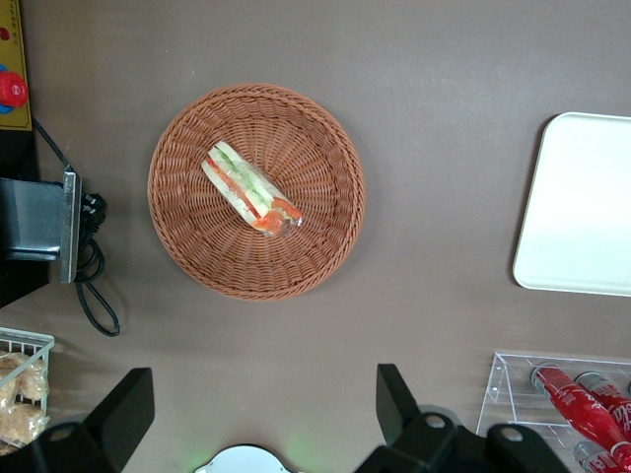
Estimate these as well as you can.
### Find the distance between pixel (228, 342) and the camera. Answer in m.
Maybe 0.632 m.

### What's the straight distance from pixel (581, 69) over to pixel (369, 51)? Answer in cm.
Looks like 29.5 cm.

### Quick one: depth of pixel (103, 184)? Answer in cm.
56.3 cm, roughly.

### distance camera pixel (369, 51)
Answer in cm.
Pixel (369, 51) sits about 51.8 cm away.

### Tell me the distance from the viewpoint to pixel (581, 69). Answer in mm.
526 mm or so.

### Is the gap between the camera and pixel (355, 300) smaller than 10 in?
no

